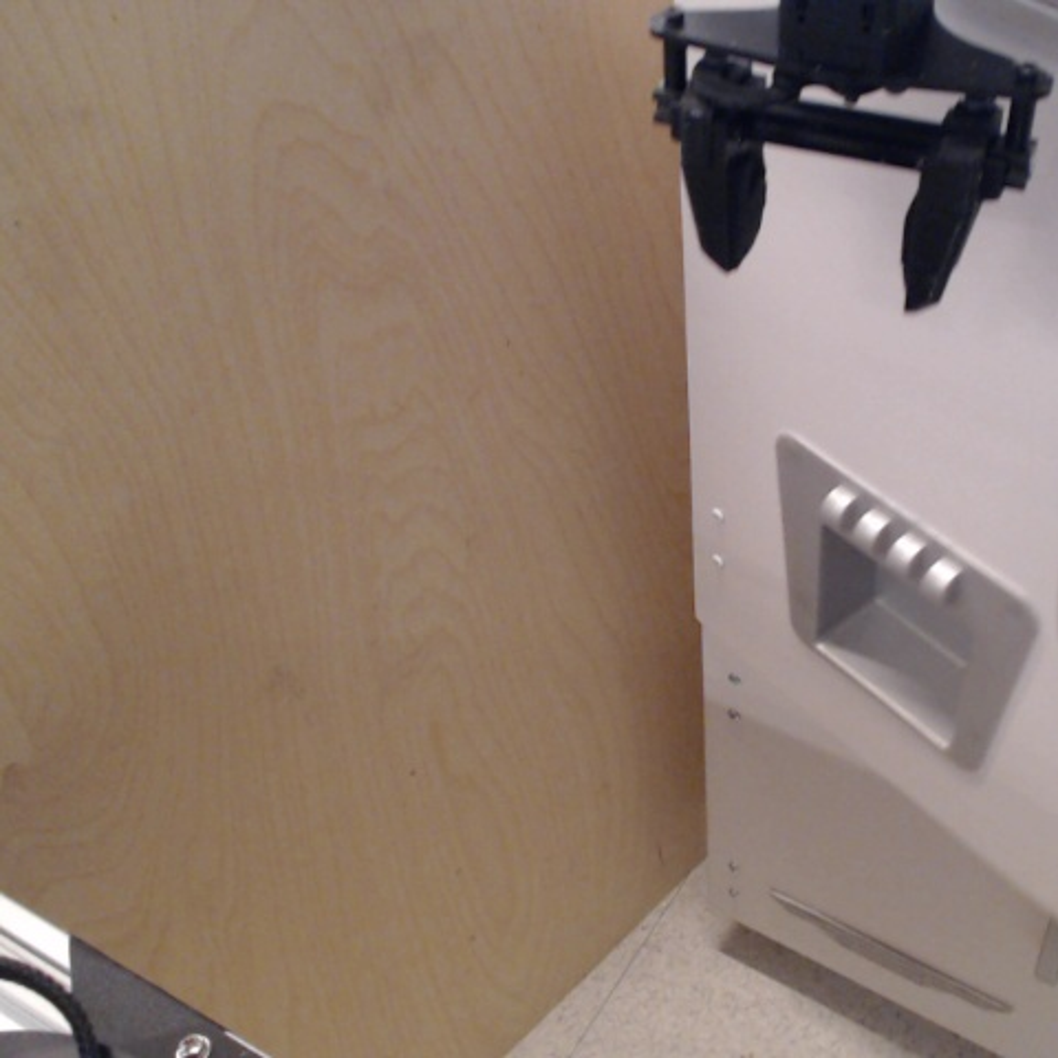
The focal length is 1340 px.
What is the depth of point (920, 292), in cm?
35.8
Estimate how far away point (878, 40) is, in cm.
31.7
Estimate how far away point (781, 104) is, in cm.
35.0
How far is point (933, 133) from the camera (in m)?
0.340
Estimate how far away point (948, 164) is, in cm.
32.8
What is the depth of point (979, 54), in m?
0.331
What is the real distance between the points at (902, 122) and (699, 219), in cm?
6.1
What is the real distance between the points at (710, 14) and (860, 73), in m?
0.049
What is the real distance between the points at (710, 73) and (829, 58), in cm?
3.7
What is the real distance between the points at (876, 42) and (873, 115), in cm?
3.0
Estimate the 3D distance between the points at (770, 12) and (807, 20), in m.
0.031
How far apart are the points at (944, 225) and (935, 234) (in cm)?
0.4
